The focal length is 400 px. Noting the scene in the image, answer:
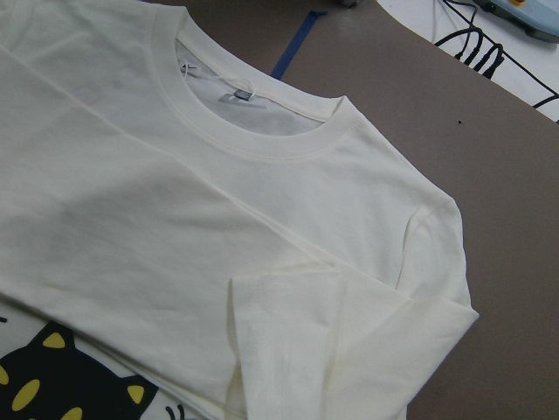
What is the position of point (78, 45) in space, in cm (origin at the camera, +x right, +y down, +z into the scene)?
(-16.2, -13.0, 32.3)

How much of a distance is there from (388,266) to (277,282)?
0.325 feet

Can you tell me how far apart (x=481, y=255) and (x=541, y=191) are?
117 millimetres

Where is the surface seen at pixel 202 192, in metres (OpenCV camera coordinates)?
(-0.061, -0.013, 0.312)

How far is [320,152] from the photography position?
358 mm

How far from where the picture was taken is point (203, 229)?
1.001 ft

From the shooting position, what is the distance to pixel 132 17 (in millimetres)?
346

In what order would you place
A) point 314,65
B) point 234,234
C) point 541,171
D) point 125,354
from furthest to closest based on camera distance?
point 541,171
point 314,65
point 234,234
point 125,354

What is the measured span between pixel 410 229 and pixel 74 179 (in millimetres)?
274

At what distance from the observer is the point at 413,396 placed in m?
0.29

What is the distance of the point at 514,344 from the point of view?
354 millimetres

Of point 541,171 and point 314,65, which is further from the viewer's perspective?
point 541,171

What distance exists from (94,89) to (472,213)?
1.150ft

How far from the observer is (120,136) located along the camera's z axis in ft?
1.02

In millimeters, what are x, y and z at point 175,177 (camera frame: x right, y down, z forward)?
(-81, -24, 310)

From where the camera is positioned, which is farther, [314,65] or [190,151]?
[314,65]

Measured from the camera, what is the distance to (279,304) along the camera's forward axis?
0.30 meters

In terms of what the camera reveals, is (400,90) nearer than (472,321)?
No

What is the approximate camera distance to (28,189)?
277 millimetres

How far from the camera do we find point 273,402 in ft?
0.91

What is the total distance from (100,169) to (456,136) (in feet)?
1.10

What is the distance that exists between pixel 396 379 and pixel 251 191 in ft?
0.58

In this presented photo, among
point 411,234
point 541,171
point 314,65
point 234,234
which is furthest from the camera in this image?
point 541,171
